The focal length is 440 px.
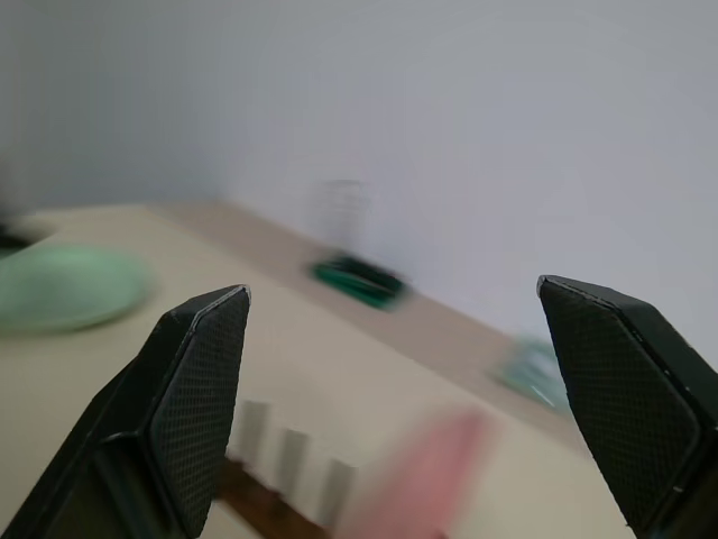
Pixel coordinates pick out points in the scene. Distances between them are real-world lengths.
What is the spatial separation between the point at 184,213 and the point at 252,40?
0.354m

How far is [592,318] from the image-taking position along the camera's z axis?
8.0 centimetres

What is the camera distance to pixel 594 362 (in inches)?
3.15

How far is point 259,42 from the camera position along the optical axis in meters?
0.827

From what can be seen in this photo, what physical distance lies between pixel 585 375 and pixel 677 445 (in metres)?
0.024

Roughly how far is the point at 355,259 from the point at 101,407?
722 mm

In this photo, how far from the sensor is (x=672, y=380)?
2.44 inches

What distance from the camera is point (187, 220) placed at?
838 millimetres

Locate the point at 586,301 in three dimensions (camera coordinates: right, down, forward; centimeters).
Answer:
(4.3, 0.6, 8.2)

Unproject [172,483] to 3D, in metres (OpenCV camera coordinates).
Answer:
(-0.026, 0.030, 0.062)

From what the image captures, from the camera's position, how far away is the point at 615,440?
2.92 inches

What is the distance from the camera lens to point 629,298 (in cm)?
7.8

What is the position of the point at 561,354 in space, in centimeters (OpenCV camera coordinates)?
(4.4, 1.8, 9.4)

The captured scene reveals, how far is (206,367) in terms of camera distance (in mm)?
75

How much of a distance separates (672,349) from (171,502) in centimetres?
7.7

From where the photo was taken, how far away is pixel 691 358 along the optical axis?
2.52 inches
